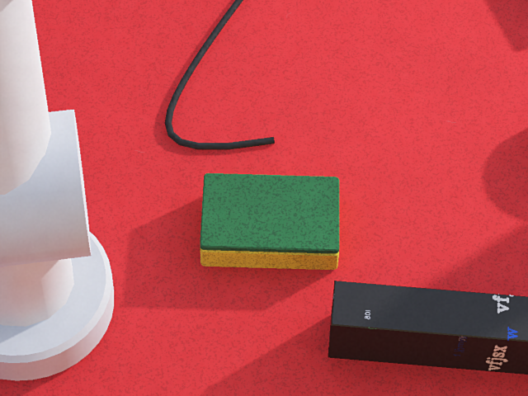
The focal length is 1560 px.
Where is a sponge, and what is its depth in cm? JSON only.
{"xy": [270, 221], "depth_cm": 119.3}
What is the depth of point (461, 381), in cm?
115.2
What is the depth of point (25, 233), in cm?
102.0
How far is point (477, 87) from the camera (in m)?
1.309
